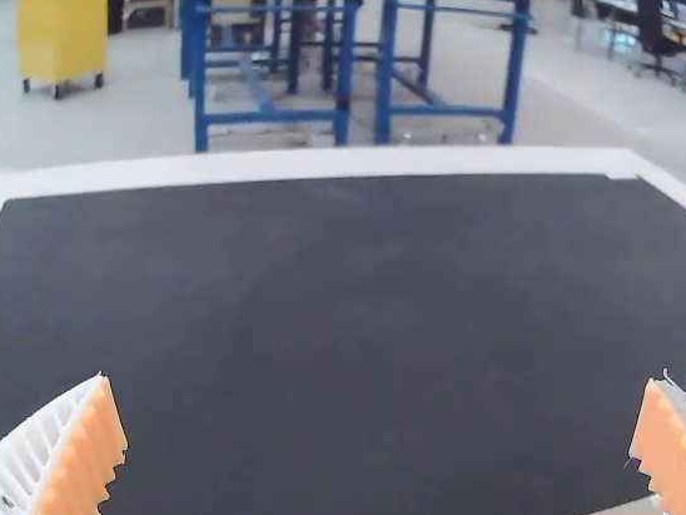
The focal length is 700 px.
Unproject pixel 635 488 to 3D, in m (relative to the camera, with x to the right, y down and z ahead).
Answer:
(0.216, 0.171, 0.451)

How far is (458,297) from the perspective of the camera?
699 millimetres

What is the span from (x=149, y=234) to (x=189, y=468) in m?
0.393

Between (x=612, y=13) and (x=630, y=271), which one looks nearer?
(x=630, y=271)

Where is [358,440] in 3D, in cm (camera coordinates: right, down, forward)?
(1.1, 13.4, 49.5)

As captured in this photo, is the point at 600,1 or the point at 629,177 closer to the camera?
the point at 629,177

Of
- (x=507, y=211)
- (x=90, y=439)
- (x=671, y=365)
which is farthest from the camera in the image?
(x=507, y=211)

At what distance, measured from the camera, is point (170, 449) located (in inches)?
18.45

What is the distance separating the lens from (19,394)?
50.1 cm

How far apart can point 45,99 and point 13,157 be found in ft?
4.192

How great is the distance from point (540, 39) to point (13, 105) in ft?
18.114

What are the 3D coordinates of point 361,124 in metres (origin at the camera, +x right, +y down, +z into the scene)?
(0.094, -0.724, 3.717)

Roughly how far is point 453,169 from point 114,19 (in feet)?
19.366

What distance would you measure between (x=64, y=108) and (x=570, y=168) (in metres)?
3.904

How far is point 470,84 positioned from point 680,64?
2.169 metres

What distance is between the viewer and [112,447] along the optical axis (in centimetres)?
12.3

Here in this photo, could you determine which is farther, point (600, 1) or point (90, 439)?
point (600, 1)

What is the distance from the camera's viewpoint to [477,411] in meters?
0.533

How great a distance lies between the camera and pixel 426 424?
51.6cm

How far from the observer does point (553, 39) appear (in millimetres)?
6835

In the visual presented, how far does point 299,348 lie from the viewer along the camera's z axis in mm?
599

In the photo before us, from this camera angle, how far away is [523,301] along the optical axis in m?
0.700

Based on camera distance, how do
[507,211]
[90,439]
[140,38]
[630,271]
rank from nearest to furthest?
[90,439]
[630,271]
[507,211]
[140,38]
